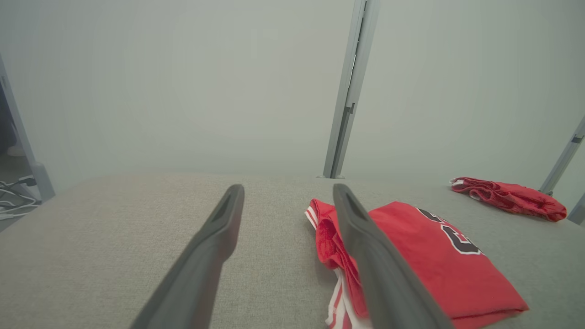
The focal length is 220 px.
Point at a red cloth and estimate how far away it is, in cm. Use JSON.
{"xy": [517, 199], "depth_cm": 42.8}
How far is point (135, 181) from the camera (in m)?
0.410
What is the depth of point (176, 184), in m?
0.410
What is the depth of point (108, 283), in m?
0.214
